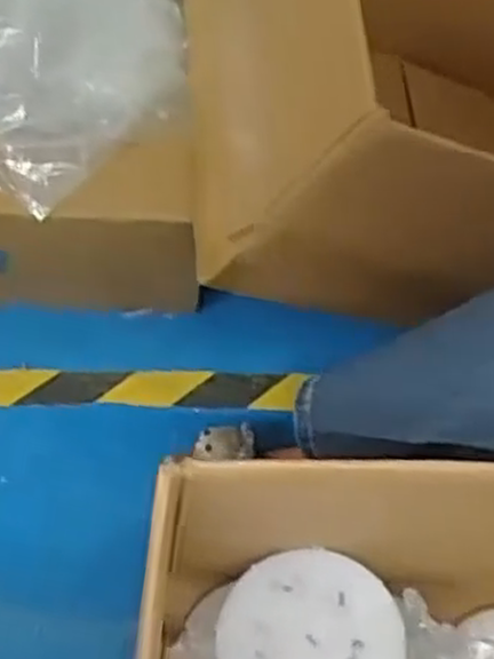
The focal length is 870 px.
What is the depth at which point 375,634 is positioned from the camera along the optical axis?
64.3cm

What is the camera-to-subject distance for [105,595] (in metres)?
0.774

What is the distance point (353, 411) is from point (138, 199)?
0.883ft

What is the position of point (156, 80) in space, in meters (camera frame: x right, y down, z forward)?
(-0.087, -0.239, 0.816)

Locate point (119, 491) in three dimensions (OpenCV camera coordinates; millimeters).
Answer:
(-119, 150, 818)

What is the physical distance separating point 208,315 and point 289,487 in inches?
16.69

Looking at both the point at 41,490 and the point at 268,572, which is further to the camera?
the point at 41,490

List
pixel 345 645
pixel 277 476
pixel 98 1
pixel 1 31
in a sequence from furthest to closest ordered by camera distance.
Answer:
pixel 98 1 → pixel 1 31 → pixel 345 645 → pixel 277 476

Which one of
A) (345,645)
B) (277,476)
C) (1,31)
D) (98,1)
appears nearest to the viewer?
(277,476)

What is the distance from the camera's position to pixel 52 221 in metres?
0.769

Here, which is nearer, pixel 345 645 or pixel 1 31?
pixel 345 645

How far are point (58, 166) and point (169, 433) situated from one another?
0.276m

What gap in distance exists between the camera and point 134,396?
2.871ft

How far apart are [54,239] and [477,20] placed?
608mm

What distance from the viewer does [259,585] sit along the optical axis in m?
0.674

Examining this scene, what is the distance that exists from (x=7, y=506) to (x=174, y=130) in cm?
38.3

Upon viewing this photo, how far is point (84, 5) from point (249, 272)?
1.073ft

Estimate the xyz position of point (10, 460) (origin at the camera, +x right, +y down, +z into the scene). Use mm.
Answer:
(-227, 125, 834)

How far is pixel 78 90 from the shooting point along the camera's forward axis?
2.524 ft

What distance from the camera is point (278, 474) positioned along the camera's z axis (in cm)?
51.0

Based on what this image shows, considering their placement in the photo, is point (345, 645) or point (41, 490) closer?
point (345, 645)

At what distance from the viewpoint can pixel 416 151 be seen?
562 millimetres

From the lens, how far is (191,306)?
909 mm
